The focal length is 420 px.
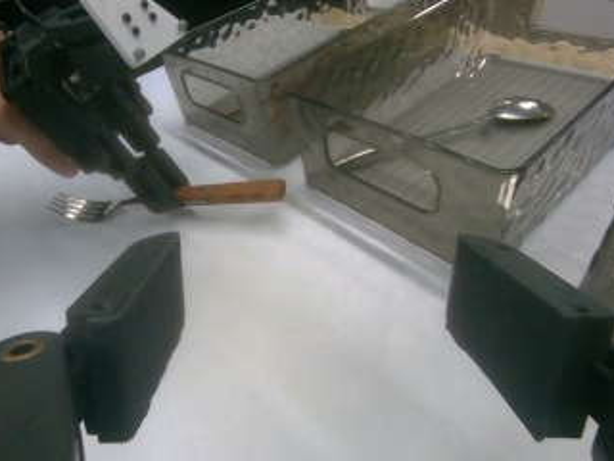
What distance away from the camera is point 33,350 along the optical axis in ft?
0.194

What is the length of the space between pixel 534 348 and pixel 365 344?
0.151 metres

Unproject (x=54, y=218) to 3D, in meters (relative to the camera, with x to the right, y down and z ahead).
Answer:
(-0.210, -0.010, 0.332)

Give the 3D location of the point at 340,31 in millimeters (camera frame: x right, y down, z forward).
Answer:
(42, -251, 530)

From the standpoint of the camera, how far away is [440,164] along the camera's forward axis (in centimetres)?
21.0

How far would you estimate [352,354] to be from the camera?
8.59 inches

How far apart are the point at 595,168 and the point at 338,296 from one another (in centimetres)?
20.1

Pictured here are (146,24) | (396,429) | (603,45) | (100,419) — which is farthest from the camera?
(603,45)

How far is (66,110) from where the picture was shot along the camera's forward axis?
22.6 cm

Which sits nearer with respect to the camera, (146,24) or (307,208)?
(146,24)

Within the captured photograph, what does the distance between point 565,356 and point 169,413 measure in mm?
189

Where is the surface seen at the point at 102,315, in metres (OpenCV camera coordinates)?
(-0.032, 0.013, 0.063)

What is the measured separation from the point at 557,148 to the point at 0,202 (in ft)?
1.397

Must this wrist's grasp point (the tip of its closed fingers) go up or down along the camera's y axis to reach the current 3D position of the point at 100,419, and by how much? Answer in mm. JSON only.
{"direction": "down", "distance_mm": 25}

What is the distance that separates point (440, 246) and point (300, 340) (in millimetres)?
97

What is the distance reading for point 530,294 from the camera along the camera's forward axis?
0.076m

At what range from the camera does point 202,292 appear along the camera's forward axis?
25.9 centimetres

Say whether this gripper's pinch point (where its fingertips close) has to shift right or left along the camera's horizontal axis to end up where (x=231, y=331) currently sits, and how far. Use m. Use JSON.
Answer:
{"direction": "left", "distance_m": 0.044}

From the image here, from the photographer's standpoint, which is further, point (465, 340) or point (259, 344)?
point (259, 344)

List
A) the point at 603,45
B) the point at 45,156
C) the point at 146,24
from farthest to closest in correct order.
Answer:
the point at 603,45 > the point at 45,156 > the point at 146,24

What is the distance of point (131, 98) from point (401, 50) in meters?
0.211

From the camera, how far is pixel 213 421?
20.0 cm

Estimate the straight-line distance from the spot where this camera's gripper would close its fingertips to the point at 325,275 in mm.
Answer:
147

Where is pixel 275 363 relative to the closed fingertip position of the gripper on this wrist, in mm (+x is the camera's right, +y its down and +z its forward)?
(-18, 64, 106)

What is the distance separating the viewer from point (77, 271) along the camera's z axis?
285 mm

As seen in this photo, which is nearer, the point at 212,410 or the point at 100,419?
the point at 100,419

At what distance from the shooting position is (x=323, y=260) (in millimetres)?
266
